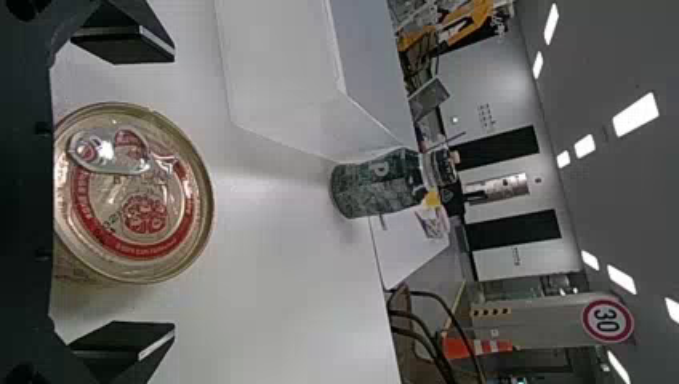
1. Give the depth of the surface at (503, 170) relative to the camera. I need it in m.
6.880
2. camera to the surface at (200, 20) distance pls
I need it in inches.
9.9
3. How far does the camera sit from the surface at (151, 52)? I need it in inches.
5.3
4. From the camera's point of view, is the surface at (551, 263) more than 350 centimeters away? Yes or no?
Yes.
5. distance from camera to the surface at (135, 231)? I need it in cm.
13.7
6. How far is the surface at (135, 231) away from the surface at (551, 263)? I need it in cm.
739.6
